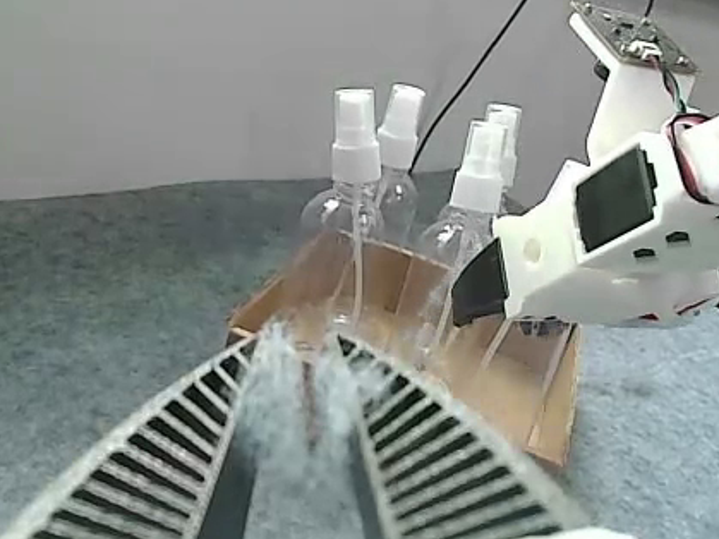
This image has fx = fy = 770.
(1) Estimate, in the real 3D scene, the distance from pixel (x=107, y=74) to pixel (x=138, y=491). Round it.
Solution: 17 inches
(2) Estimate, in the real 3D scene, the distance from pixel (x=668, y=435) to pixel (x=83, y=119). Round it.
Solution: 16 inches
(3) Estimate, in the real 3D scene, the distance from pixel (x=54, y=373) to pixel (x=587, y=332). Round it.
Solution: 14 inches
(4) What distance is pixel (x=561, y=74) from the camera at? Round it.
Solution: 32 inches
(5) What is the depth value of pixel (x=83, y=119)? Round it.
Solution: 19 inches
(6) Compute the depth difference, pixel (x=107, y=74) minus pixel (x=138, y=491). Round it.
Solution: 15 inches
(7) How far off is pixel (x=668, y=435) from whoever took this picture? Round it.
Solution: 17 inches
